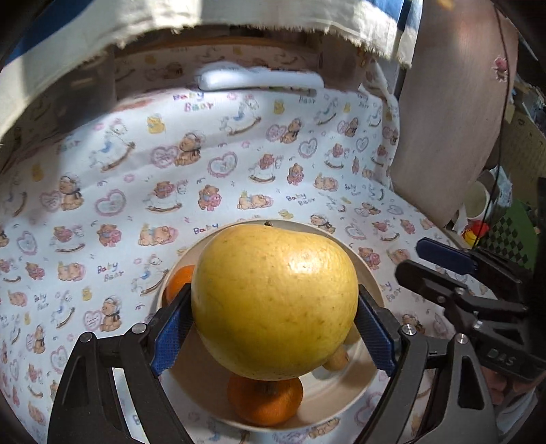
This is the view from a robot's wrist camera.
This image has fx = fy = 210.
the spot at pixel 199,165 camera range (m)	0.208
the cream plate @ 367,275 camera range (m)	0.184
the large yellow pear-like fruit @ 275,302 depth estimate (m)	0.066
